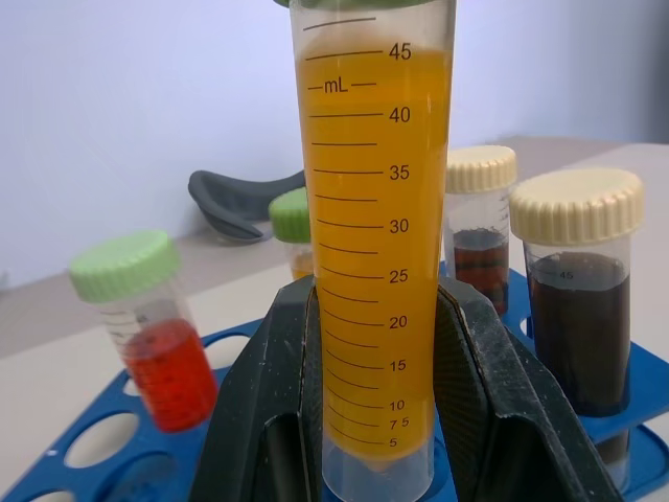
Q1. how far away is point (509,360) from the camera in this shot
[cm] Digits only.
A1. 6.3

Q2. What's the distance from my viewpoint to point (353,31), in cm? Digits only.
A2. 6.4

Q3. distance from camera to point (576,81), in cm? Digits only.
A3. 78.7

